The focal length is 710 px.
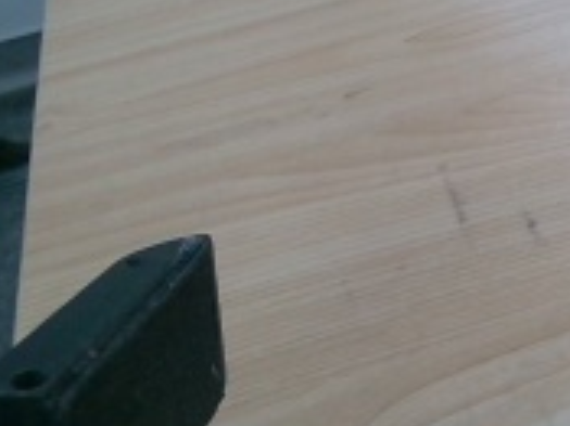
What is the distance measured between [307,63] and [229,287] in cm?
11.8

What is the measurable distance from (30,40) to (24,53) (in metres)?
0.027

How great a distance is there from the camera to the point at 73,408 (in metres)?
0.069

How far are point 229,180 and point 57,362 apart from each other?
202mm

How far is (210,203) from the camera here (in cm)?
26.6

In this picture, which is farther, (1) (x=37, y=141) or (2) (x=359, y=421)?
(1) (x=37, y=141)

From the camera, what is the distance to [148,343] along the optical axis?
8.2 centimetres

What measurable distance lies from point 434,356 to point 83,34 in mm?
250

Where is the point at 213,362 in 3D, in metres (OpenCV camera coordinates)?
(-0.009, 0.020, 0.099)

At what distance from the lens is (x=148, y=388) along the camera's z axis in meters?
0.082

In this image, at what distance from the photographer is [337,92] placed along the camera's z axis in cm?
29.2

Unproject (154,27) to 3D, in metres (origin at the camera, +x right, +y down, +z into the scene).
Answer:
(-0.059, -0.088, 0.357)

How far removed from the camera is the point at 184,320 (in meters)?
0.090

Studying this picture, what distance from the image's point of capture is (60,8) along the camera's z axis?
1.281ft

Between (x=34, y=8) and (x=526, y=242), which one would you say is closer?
(x=526, y=242)

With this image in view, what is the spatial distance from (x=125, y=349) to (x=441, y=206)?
0.572 feet

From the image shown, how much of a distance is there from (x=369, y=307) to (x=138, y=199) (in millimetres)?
104

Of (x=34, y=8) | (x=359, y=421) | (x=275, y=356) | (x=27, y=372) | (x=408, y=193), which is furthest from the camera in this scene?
(x=34, y=8)

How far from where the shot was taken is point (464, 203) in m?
0.236

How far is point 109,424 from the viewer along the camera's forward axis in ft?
0.244

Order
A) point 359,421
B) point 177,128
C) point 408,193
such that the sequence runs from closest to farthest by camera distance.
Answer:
point 359,421 < point 408,193 < point 177,128

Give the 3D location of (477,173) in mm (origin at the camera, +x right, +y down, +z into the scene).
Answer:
(68, -14, 243)

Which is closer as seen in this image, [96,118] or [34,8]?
[96,118]
